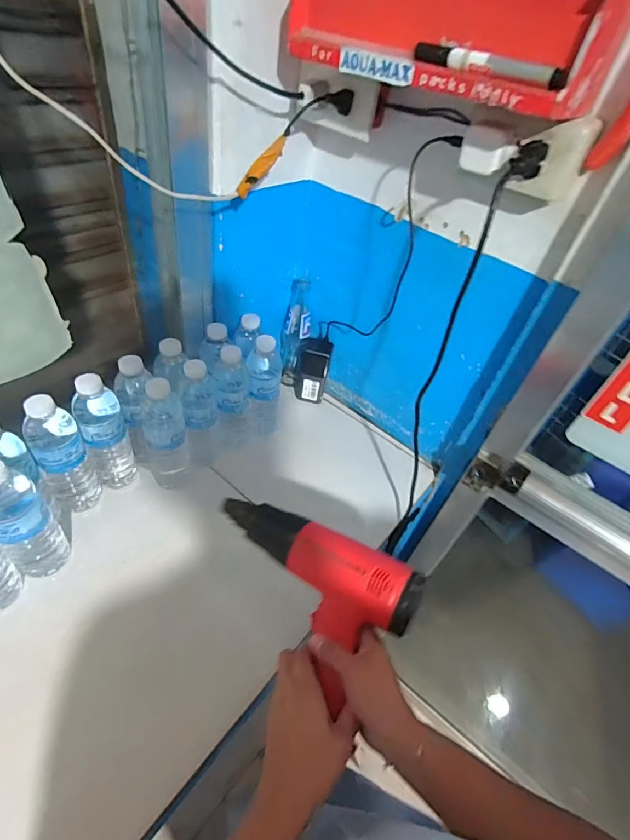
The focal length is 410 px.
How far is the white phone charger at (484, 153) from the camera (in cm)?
45.3
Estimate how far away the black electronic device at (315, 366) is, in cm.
85.0
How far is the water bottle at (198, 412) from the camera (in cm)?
67.4
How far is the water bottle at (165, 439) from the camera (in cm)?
62.9
